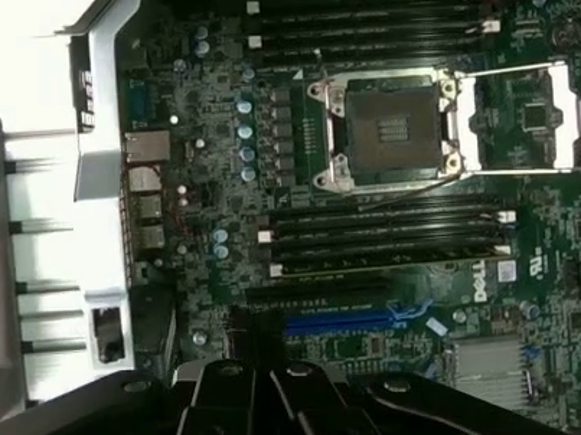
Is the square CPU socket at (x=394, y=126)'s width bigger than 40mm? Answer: Yes
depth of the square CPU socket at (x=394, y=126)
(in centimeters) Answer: 35.3cm
